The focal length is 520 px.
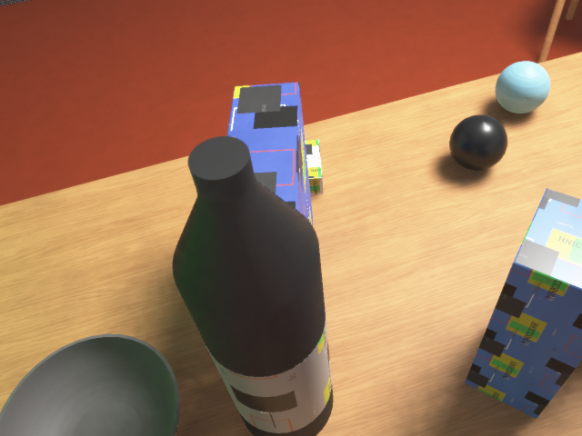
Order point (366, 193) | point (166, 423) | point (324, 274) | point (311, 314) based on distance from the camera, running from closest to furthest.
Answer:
point (311, 314) < point (166, 423) < point (324, 274) < point (366, 193)

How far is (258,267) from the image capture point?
0.271 metres

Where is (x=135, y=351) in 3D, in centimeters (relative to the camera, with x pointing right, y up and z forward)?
(-14.8, -12.7, 49.4)

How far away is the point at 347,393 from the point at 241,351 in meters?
0.208

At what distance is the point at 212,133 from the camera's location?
203.3cm

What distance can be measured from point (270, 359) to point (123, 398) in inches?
9.63

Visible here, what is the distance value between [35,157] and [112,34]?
0.880m

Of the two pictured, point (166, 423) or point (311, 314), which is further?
point (166, 423)

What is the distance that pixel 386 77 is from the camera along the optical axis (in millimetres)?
2150

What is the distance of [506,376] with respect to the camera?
431mm

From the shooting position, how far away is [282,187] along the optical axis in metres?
0.396

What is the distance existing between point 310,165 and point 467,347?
0.275 metres

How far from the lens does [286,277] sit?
28.1 cm

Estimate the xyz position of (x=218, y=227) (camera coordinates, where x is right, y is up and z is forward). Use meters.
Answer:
(-0.036, -0.005, 0.262)

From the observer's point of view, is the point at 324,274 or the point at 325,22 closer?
the point at 324,274

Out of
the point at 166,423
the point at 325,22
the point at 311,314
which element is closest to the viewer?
the point at 311,314

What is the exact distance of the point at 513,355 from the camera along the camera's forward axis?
404mm

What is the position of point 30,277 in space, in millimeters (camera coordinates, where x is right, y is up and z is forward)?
(-304, -69, 607)

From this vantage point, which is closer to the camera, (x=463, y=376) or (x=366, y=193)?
(x=463, y=376)

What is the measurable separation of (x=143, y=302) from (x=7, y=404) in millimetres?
160

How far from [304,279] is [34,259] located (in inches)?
18.14

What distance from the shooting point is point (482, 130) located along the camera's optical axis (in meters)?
0.599

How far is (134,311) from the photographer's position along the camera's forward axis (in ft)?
1.852
